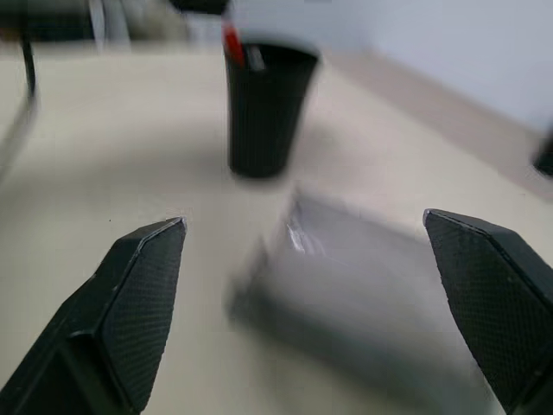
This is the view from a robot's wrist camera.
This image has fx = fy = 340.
Can you see the red marker cap? Answer: yes
